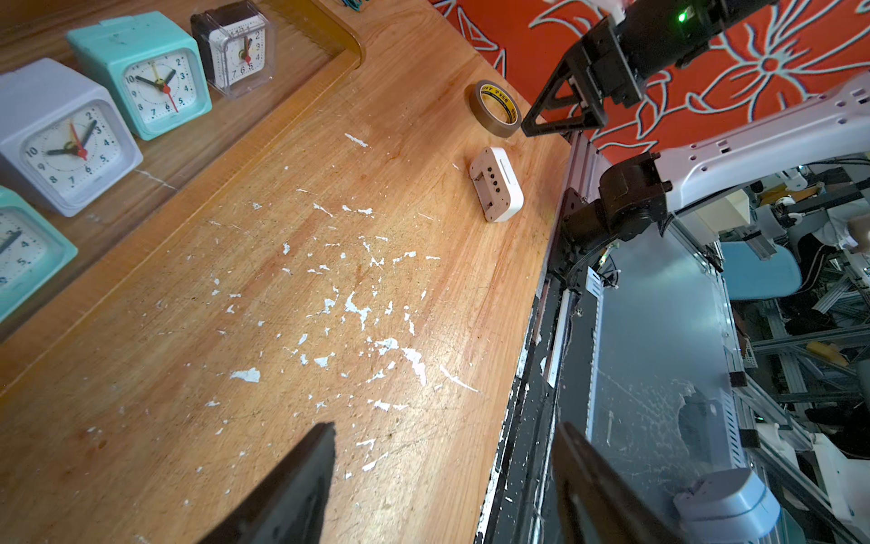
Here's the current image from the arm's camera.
Question: Before grasping the teal clock at x=137, y=53, should you move the gripper right? (yes/no)
Answer: No

Question: Would the hand remain short of the teal clock at x=137, y=53 following a 10 inches forward move along its axis? (yes/no)
Answer: No

Question: camera image wise should i go up or down to be aiming at the teal clock at x=137, y=53
Reply in plain English.
Answer: Per the wrist feed, pointing the jaws at the teal clock at x=137, y=53 needs a move up.

